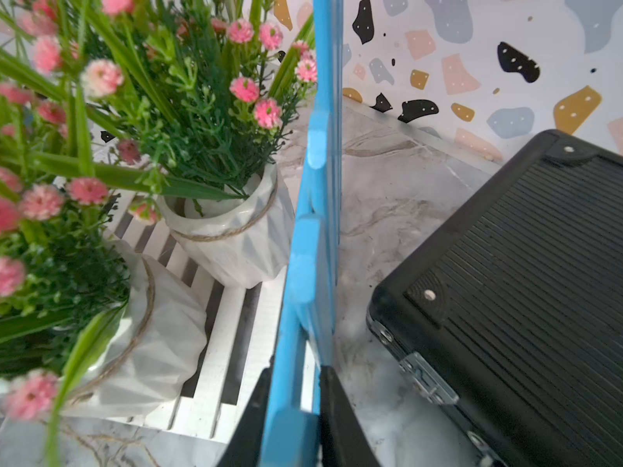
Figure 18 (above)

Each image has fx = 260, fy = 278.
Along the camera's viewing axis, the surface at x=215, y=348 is 187 mm out.
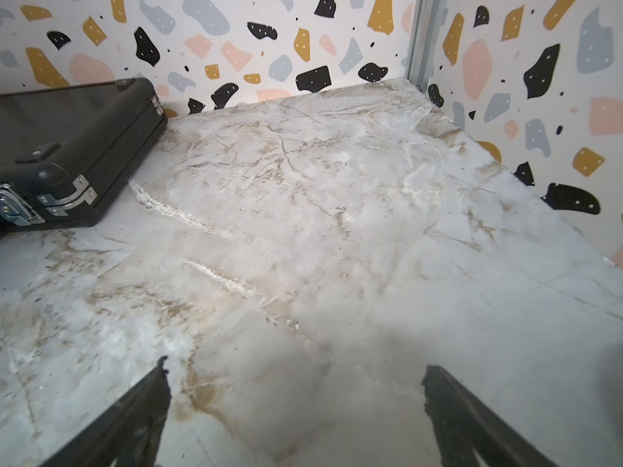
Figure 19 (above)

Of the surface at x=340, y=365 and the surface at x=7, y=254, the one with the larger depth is the surface at x=7, y=254.
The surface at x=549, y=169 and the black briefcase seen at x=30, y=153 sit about 479 mm from each other.
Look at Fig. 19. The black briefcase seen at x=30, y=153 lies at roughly 208 mm from the camera.
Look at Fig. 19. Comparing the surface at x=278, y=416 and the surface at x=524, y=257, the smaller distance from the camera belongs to the surface at x=278, y=416.
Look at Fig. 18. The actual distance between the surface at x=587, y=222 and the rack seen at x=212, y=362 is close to 258 mm.
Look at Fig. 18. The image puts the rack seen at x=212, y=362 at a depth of 185 mm.
